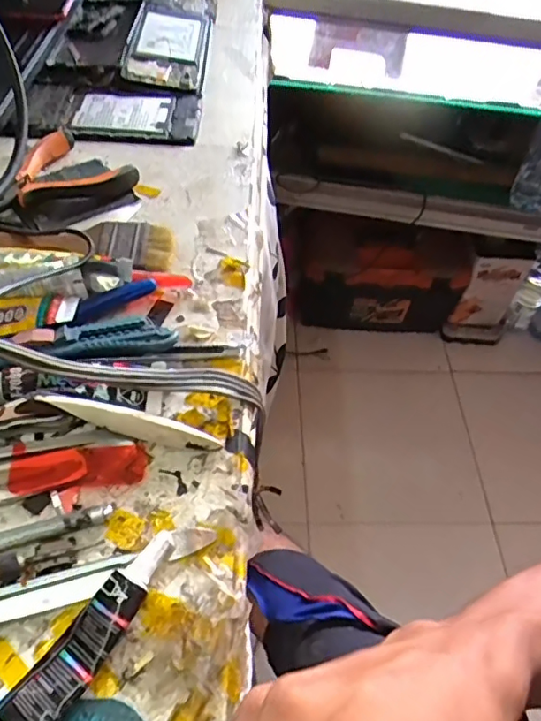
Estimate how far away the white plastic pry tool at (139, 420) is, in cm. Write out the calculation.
Edges: (33, 398), (221, 447)
Actual size across the view ≈ 10.3 cm
Size in pixels = sqrt((221 - 33)^2 + (447 - 398)^2) = 194 px
Focal length ≈ 550 px
Depth = focal length * actual size / size in pixels = 550 * 10.3 / 194 = 29.2 cm
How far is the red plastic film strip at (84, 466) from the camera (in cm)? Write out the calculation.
Edges: (0, 477), (149, 461)
Actual size across the view ≈ 7.8 cm
Size in pixels = sqrt((149 - 0)^2 + (477 - 461)^2) = 150 px
Depth = focal length * actual size / size in pixels = 550 * 7.8 / 150 = 28.6 cm
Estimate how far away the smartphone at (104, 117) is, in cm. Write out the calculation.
Edges: (29, 108), (201, 117)
Actual size across the view ≈ 15.5 cm
Size in pixels = sqrt((201 - 29)^2 + (117 - 108)^2) = 172 px
Depth = focal length * actual size / size in pixels = 550 * 15.5 / 172 = 49.6 cm
